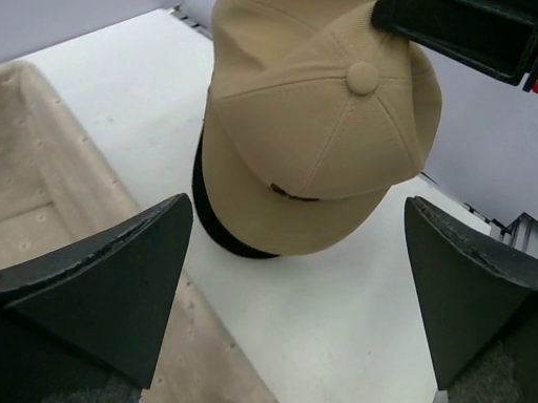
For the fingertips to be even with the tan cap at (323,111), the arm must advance 7.5 cm.
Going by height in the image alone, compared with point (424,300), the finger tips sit higher.
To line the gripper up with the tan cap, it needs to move 0.9 cm to the right.
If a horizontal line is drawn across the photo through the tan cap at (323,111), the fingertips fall below it.
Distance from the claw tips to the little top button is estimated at 8.7 cm.
